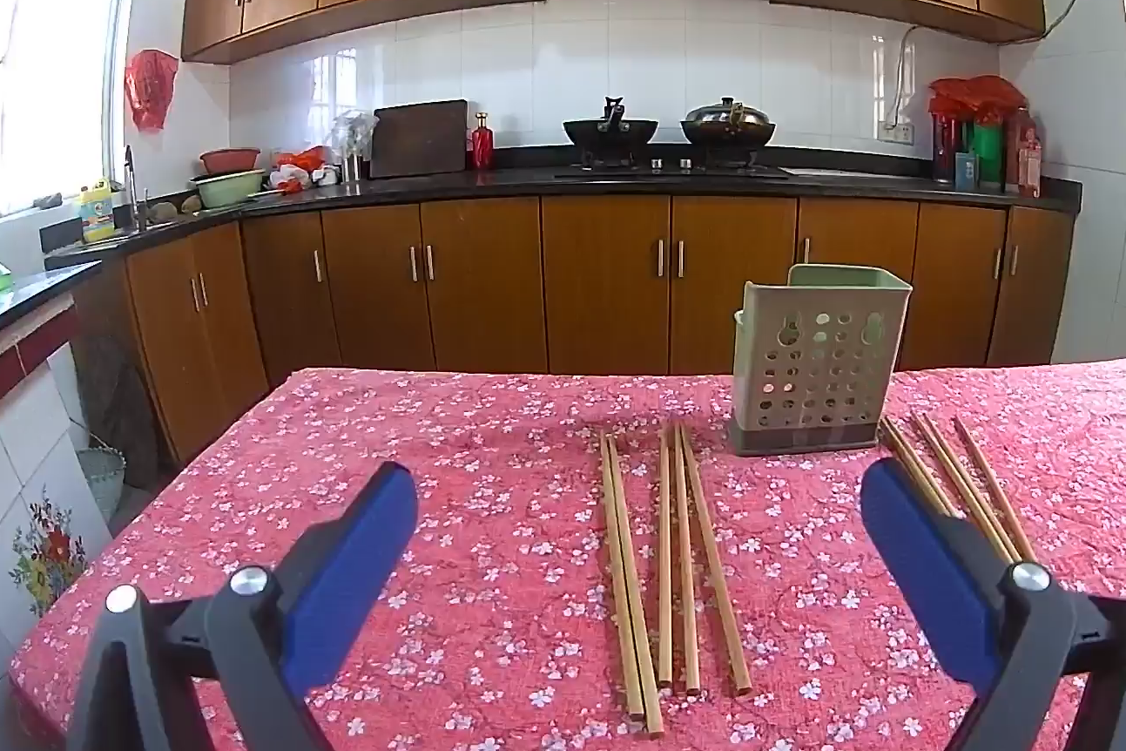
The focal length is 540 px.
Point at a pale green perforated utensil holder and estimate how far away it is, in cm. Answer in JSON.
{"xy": [817, 341], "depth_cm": 37.6}
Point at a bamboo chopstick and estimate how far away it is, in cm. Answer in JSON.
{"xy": [623, 518], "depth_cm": 32.5}
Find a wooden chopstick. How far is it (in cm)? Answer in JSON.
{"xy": [696, 483], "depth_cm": 36.4}
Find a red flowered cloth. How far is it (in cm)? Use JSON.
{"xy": [473, 711], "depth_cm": 18.6}
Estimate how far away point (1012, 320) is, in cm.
158.7
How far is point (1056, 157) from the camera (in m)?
1.544
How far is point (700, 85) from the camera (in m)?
1.888
